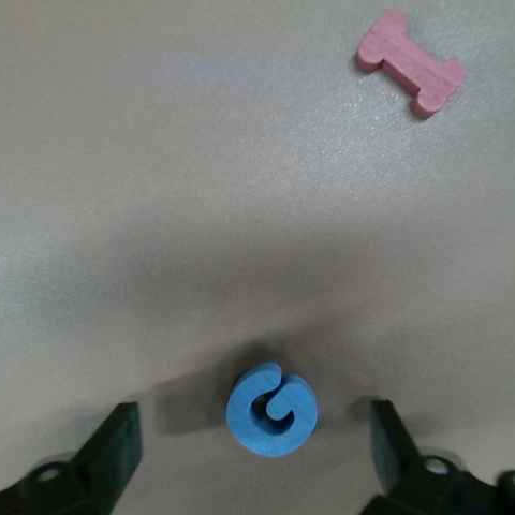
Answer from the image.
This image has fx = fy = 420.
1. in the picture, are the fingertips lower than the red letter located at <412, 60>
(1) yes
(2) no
(1) yes
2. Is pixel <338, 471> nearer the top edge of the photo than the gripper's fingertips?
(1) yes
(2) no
(2) no
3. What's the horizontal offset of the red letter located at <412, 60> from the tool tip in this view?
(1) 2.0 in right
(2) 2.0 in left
(1) 2.0 in right
